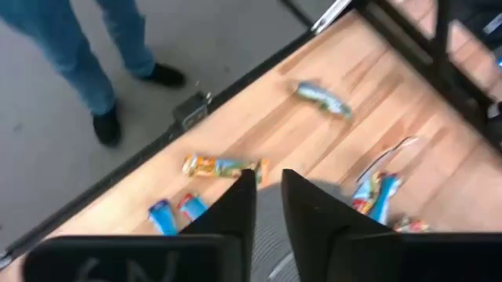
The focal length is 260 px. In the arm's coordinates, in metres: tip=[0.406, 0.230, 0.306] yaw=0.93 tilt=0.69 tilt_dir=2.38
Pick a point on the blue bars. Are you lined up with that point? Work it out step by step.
Blue bars: pixel (164, 218)
Where the gripper would land if lowered straight down: (236, 212)
Gap right in the picture ≈ -0.104 m
Gap up in the picture ≈ -0.011 m
Picture right, in the arm's axes = (cos(yaw), sin(yaw)) = (cos(0.93), sin(0.93)) = (0.598, 0.802)
Picture up, in the arm's axes = (-sin(yaw), cos(yaw)) = (-0.802, 0.598)
Move = gap right · picture right + gap up · picture up = -0.104 · (0.598, 0.802) + (-0.011) · (-0.802, 0.598) = (-0.053, -0.090) m
Target = tip + move = (0.406, 0.230) + (-0.053, -0.090) = (0.353, 0.140) m
Length of the move = √((-0.053)² + (-0.090)²) = 0.104 m
Lined up (within 0.02 m)? 0.104 ≥ 0.02, so no
